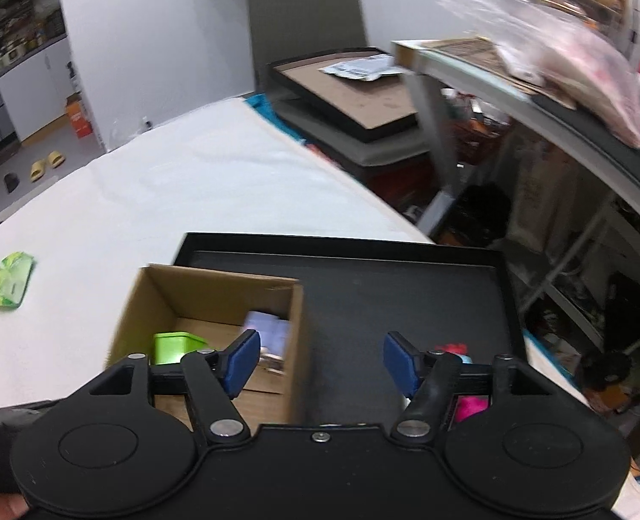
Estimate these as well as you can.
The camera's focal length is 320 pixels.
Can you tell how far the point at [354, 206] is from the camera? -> 440 mm
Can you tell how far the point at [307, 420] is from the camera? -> 274 mm
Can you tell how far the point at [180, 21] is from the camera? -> 1072 mm
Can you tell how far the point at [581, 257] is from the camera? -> 560 mm
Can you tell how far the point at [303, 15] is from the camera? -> 686 mm
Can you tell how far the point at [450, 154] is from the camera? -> 536 mm
